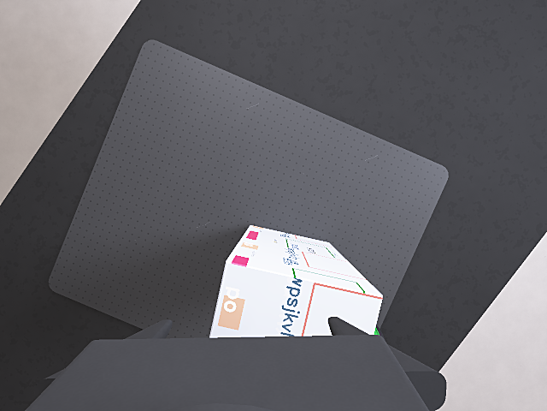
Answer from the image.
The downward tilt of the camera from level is 87 degrees.
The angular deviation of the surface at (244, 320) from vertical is 90 degrees.
